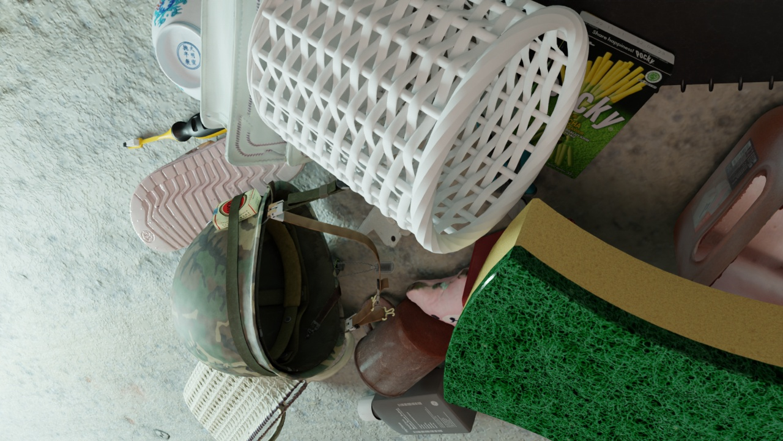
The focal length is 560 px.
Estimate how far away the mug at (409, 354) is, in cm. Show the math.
Opposite edges: (369, 387), (440, 320)
Real size: about 12.4 cm
Apparent size = sqrt((440 - 369)^2 + (387 - 320)^2) = 98 px
Distance from the camera = focal length * real size / apparent size = 560 * 12.4 / 98 = 70.9 cm
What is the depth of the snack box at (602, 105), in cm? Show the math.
Opposite edges: (629, 32), (562, 174)
Real size: about 13.6 cm
Apparent size = sqrt((629 - 562)^2 + (174 - 32)^2) = 157 px
Distance from the camera = focal length * real size / apparent size = 560 * 13.6 / 157 = 48.5 cm
